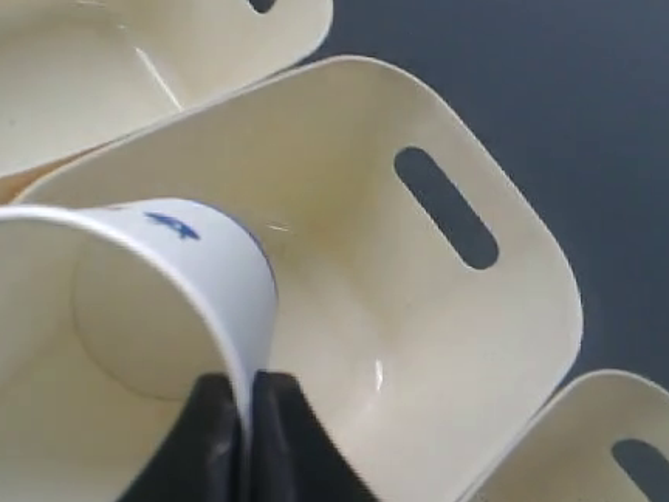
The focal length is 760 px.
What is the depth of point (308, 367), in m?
0.439
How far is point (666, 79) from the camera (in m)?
0.455
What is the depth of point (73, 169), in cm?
27.2
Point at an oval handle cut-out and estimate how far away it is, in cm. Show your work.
Pixel: (417, 171)
Opposite edges: (403, 151), (491, 264)
Size in the image = sqrt((491 - 403)**2 + (264 - 151)**2) = 143 px
True size ~ 7.5 cm
Depth = focal length * true size / size in the image = 760 * 7.5 / 143 = 39.9 cm
